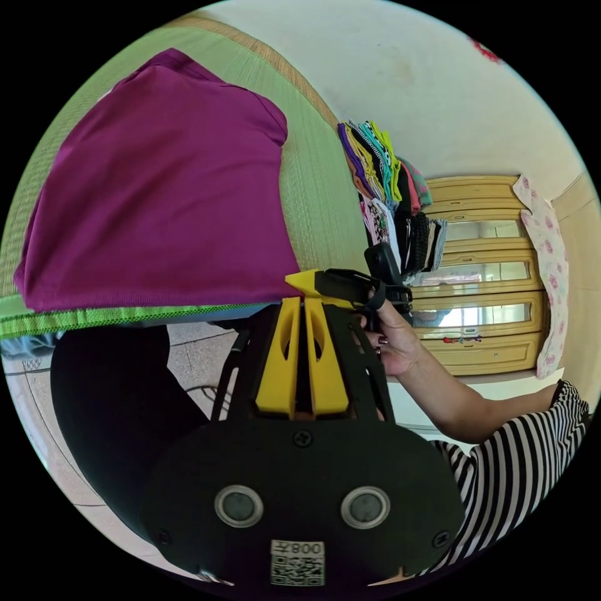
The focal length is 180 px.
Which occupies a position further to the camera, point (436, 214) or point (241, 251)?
point (436, 214)

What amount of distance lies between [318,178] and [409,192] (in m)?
1.159

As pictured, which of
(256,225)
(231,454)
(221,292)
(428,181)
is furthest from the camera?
(428,181)

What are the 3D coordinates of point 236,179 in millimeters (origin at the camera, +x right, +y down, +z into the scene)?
(-87, -166, 189)

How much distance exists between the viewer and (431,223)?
3.580 ft

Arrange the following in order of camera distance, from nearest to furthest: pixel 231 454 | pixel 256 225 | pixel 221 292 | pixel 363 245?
1. pixel 231 454
2. pixel 221 292
3. pixel 256 225
4. pixel 363 245

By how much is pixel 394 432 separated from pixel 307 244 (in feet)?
1.131

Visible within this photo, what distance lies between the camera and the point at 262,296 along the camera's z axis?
219 mm

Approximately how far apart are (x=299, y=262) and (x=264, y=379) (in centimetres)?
26.7

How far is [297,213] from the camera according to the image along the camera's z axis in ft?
1.064

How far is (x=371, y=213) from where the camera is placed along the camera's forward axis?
0.807m

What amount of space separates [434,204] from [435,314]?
1.094 m

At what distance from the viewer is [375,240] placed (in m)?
0.837

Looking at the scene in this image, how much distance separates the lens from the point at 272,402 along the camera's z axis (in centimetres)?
6.3

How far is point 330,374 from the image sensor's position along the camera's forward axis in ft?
0.241

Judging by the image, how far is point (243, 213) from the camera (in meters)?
0.201

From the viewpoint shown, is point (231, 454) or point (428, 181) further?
point (428, 181)

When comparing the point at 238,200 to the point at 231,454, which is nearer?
the point at 231,454

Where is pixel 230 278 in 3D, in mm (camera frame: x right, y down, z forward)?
(-80, -30, 184)

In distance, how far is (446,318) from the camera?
1.396 metres

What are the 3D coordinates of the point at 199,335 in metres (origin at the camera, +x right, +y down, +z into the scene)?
(-0.607, 0.176, 0.925)

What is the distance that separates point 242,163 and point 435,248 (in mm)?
1432

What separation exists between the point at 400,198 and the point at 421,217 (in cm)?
40.8
